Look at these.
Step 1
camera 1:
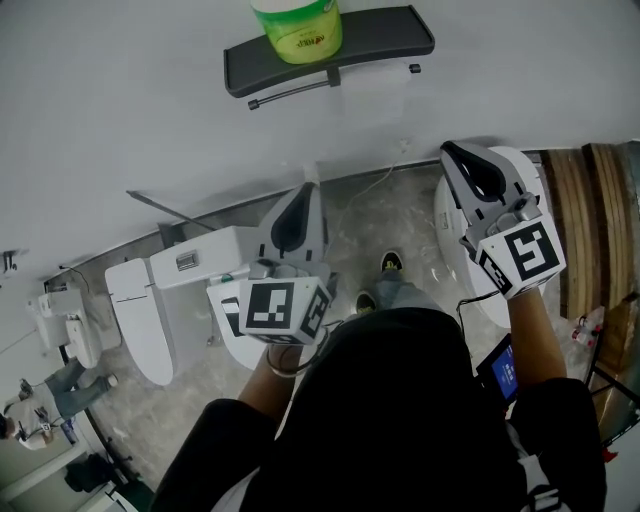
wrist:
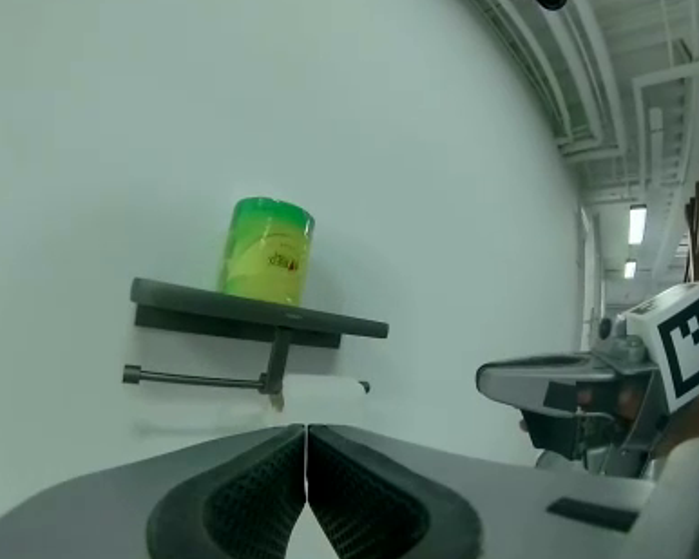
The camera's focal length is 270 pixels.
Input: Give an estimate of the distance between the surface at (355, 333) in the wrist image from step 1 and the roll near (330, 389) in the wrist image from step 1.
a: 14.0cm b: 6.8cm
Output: b: 6.8cm
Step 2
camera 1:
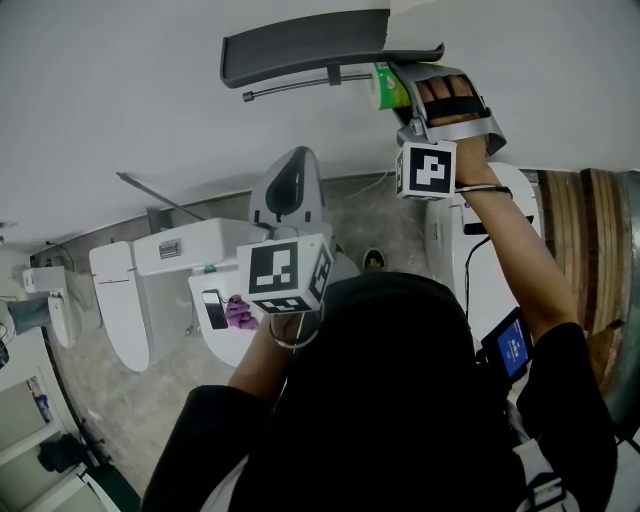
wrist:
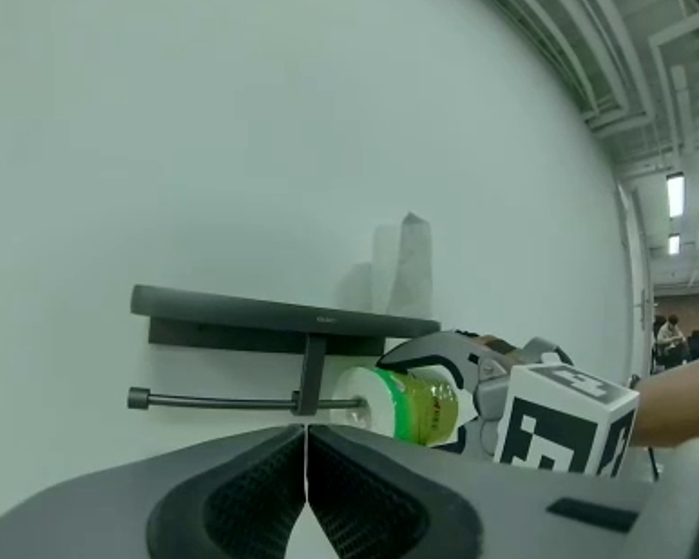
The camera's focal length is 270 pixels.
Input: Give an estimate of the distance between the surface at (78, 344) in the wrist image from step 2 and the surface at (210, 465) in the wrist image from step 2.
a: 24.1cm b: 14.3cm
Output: a: 24.1cm
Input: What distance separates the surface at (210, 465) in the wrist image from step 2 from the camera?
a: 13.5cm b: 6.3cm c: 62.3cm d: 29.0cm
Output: b: 6.3cm
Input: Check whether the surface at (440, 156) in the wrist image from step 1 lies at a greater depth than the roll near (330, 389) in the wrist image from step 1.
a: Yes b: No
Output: a: Yes
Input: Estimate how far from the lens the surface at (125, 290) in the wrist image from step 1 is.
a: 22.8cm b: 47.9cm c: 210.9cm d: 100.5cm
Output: a: 22.8cm
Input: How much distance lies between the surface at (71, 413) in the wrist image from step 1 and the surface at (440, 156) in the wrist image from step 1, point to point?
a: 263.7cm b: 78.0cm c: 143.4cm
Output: b: 78.0cm
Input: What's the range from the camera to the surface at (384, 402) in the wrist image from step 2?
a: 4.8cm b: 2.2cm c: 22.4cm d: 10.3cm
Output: c: 22.4cm
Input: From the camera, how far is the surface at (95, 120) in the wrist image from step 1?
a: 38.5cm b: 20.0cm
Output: b: 20.0cm
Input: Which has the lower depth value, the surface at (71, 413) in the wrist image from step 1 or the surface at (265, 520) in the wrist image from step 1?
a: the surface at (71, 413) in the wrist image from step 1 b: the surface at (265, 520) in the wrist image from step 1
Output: b: the surface at (265, 520) in the wrist image from step 1
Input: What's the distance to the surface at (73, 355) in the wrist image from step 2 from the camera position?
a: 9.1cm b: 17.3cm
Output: b: 17.3cm
